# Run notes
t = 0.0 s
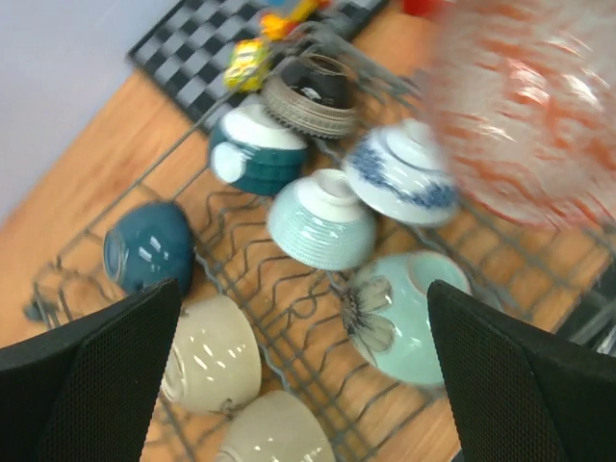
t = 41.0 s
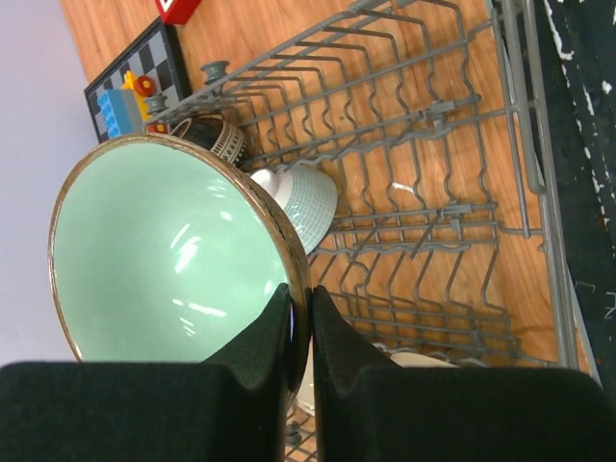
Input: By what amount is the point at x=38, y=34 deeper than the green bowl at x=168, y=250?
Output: Roughly 562 mm farther from the camera.
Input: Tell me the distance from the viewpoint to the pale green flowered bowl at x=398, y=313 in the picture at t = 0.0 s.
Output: Around 312 mm.
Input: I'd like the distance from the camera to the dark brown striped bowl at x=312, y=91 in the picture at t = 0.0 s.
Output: I'd estimate 426 mm.
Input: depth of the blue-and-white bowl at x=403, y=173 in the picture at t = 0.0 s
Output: It's 358 mm away.
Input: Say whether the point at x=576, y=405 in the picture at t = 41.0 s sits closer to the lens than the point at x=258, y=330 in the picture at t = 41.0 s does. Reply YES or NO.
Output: YES
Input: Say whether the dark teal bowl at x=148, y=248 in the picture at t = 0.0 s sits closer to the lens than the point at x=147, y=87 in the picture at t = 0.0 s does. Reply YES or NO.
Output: YES
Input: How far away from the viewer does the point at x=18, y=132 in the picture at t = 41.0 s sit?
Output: The camera is 701 mm from the point at x=18, y=132 in the picture at t = 41.0 s.
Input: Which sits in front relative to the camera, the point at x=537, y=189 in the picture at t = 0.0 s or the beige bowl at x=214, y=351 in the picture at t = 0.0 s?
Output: The point at x=537, y=189 in the picture at t = 0.0 s.
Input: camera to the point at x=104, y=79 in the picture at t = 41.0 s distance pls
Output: The point at x=104, y=79 in the picture at t = 41.0 s sits about 695 mm away.
